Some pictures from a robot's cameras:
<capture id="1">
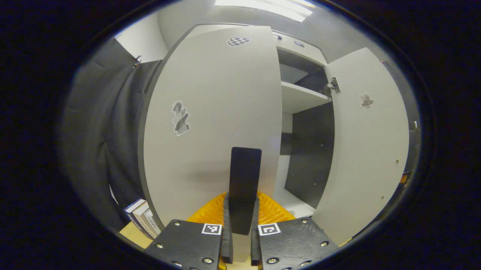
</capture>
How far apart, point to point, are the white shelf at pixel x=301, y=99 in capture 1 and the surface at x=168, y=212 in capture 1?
0.480 meters.
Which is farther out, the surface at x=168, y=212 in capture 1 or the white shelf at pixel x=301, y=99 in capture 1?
The white shelf at pixel x=301, y=99 in capture 1.
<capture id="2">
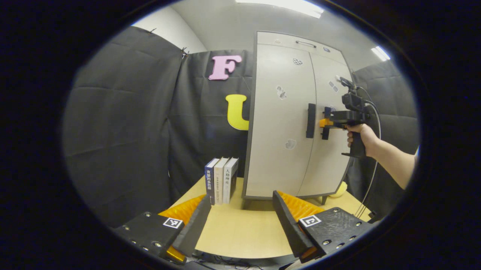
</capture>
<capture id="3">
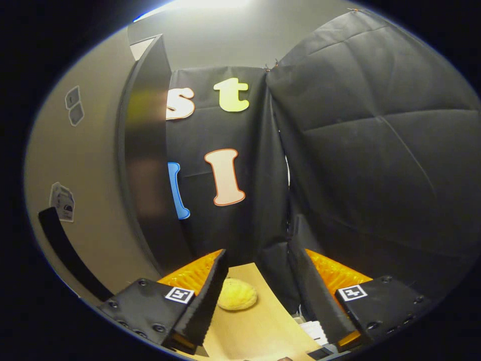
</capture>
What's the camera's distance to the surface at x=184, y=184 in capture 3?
0.757 meters.
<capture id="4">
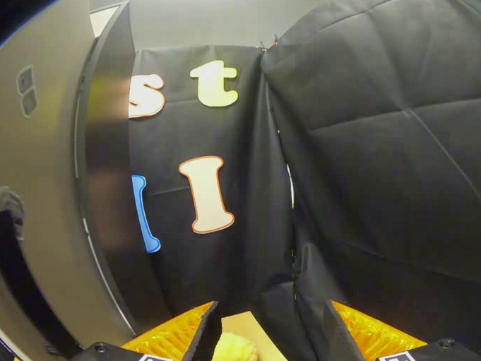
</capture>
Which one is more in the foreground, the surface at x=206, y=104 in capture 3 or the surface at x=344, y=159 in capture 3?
The surface at x=344, y=159 in capture 3.
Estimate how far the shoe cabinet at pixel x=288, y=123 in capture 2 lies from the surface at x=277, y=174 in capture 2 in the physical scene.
0.235 meters.
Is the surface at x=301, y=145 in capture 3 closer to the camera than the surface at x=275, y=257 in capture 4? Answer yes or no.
Yes.
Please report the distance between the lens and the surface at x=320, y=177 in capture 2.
0.429 meters.
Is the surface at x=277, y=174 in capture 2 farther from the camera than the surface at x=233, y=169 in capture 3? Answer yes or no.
No.
